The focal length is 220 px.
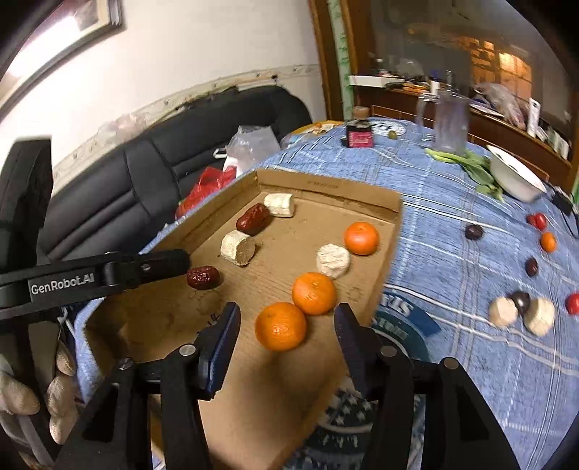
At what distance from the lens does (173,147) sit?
864 millimetres

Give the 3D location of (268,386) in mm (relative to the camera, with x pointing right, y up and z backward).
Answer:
(-12, -96, -134)

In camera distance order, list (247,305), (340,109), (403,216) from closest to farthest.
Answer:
(247,305)
(403,216)
(340,109)

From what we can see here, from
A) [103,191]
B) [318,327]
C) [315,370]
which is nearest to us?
[315,370]

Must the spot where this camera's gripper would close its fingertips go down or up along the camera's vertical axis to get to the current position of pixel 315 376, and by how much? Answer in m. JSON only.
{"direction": "down", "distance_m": 0.052}

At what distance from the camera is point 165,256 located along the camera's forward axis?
131 mm

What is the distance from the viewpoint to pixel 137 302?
19.5 cm

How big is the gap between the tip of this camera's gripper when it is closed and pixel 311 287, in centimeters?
3.6

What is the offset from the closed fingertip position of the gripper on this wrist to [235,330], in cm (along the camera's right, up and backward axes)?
(-2.6, -0.3, 2.9)

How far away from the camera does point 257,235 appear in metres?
0.248

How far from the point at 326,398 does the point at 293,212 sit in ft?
0.705

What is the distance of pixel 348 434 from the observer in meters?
0.105

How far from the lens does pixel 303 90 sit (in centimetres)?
129.3

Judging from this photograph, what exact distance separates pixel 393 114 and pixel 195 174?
40.62 inches

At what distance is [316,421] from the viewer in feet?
0.300

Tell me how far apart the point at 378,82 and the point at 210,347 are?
1216mm

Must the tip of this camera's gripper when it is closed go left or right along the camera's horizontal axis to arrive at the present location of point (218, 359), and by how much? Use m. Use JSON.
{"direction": "left", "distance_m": 0.027}

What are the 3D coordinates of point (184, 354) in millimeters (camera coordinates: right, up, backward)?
(-39, -40, -71)

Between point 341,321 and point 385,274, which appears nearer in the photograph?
point 341,321

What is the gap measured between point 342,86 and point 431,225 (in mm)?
1441

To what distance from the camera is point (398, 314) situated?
16.1cm

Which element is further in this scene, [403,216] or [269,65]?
[269,65]

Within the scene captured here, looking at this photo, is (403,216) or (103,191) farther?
(103,191)

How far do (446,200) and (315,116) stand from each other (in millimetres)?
1513

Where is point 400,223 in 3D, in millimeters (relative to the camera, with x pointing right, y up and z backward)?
(106, 24, -186)

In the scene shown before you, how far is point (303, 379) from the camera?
136 millimetres

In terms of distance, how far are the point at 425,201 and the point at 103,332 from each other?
419mm
